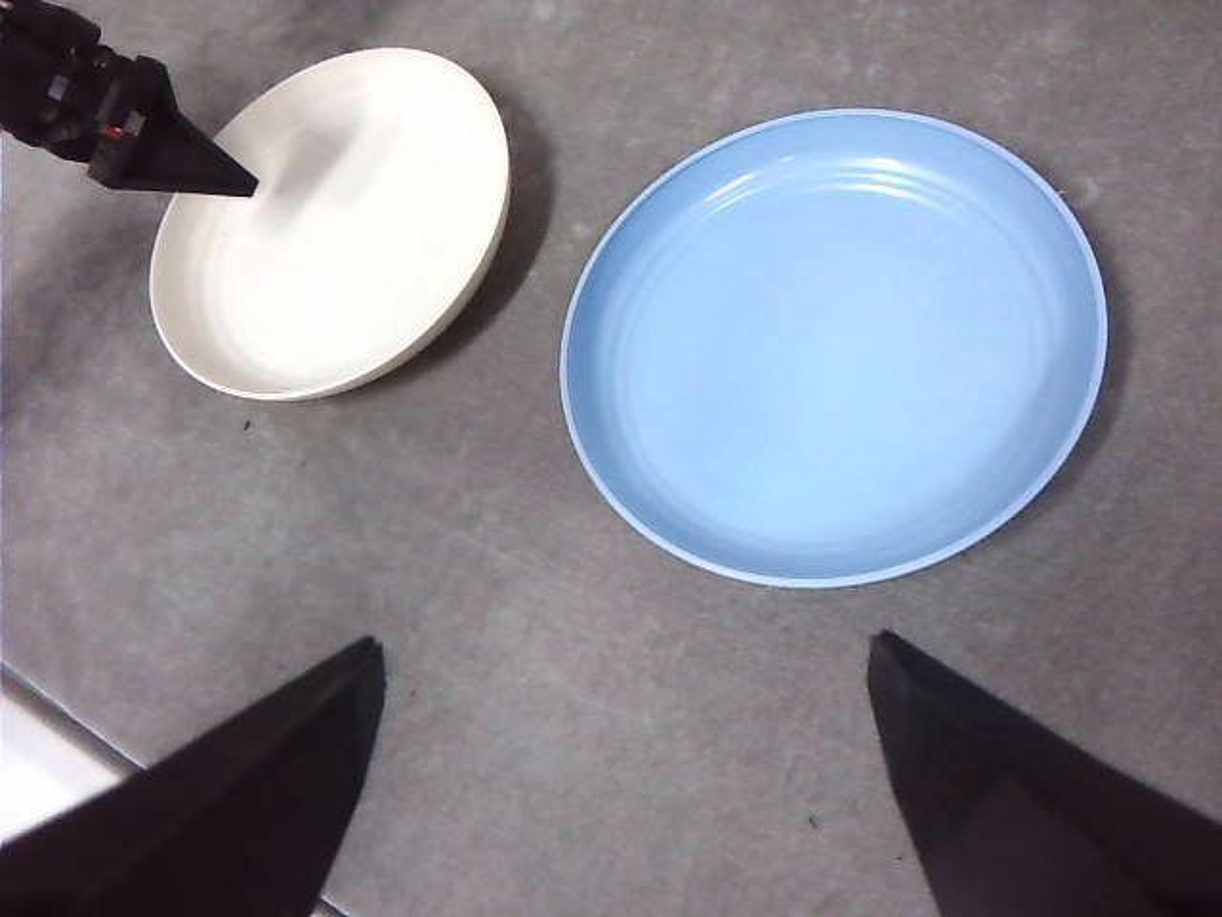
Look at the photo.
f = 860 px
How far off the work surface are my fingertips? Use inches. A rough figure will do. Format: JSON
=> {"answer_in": 8}
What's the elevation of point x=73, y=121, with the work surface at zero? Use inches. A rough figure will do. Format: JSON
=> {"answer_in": 4}
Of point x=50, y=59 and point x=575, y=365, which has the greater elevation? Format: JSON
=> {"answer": "point x=50, y=59"}
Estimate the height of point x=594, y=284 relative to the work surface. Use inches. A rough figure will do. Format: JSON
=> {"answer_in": 1}
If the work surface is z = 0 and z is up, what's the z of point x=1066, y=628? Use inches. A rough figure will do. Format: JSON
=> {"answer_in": 0}
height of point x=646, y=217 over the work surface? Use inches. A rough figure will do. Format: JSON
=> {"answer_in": 1}
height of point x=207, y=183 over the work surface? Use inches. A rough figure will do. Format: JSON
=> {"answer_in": 2}
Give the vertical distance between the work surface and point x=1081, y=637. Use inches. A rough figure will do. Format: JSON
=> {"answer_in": 0}
